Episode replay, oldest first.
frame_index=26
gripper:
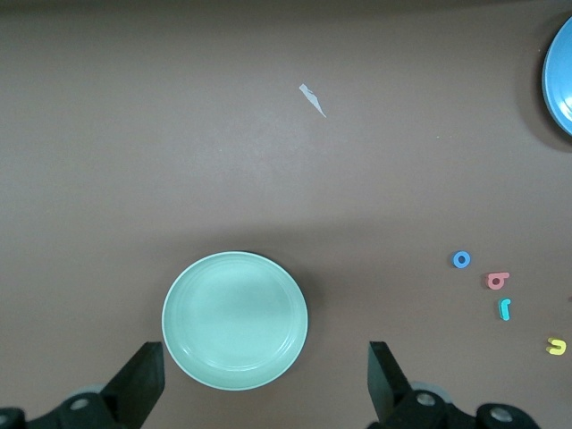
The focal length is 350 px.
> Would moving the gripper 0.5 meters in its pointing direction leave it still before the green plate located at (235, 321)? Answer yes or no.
No.
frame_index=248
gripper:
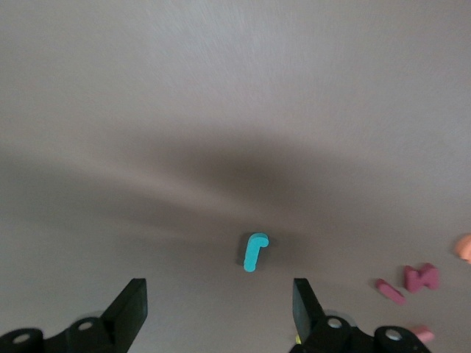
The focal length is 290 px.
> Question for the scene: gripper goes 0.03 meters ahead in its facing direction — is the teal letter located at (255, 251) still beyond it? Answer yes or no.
Yes.
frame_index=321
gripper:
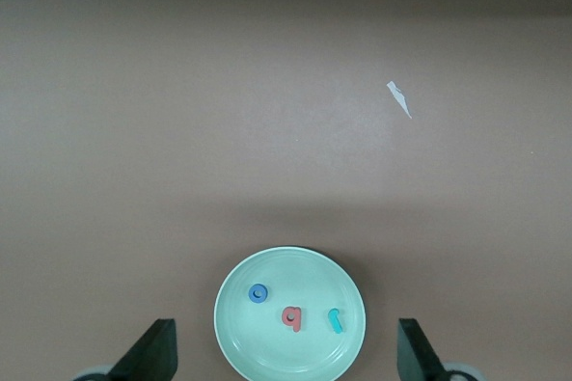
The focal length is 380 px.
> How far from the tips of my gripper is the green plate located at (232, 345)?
0.382 meters.
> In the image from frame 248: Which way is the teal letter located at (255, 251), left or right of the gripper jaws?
Right.
